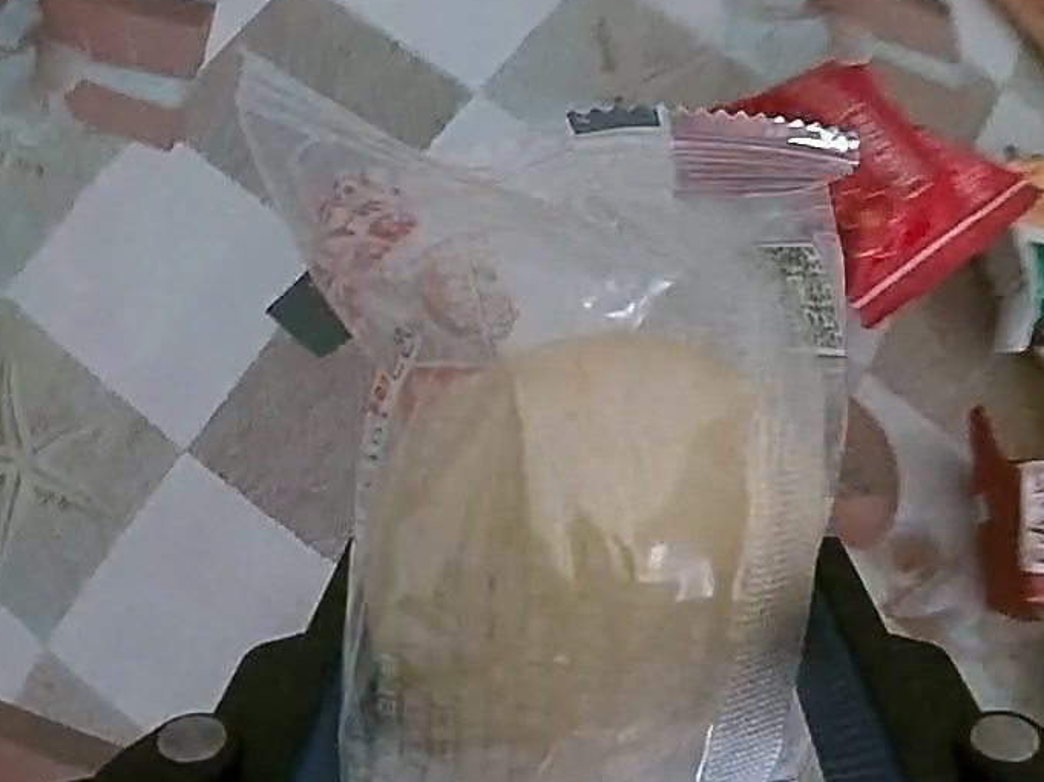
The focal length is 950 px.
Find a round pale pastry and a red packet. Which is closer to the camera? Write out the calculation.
Round pale pastry: at (560, 514), depth ≈ 9.2 cm
Red packet: at (917, 203), depth ≈ 22.2 cm
Depths: 9.2 < 22.2
Closer: round pale pastry
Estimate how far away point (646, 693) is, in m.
0.10
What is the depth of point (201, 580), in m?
0.20
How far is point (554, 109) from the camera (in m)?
0.26
